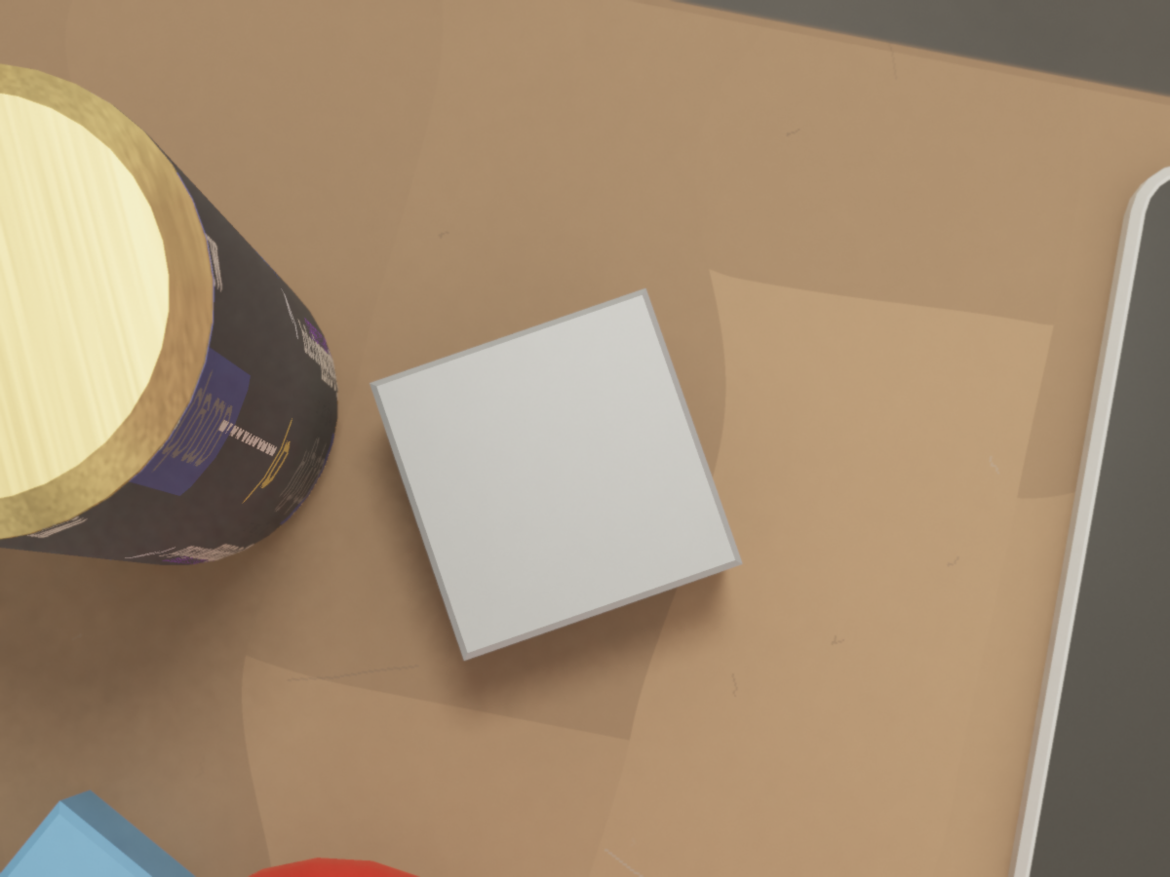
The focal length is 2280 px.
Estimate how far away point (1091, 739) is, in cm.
36.7
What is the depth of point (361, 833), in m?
0.38
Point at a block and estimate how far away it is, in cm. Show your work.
Location: (555, 474)
Edge pixels: (416, 521), (693, 426)
Span in the image = sqrt((693 - 416)^2 + (521 - 426)^2) = 293 px
True span ≈ 4.3 cm
Distance from the camera = focal length * true span / span in the image = 2280 * 4.3 / 293 = 33.5 cm
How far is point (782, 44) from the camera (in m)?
0.38
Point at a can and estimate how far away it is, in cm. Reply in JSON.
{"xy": [140, 349], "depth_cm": 24.6}
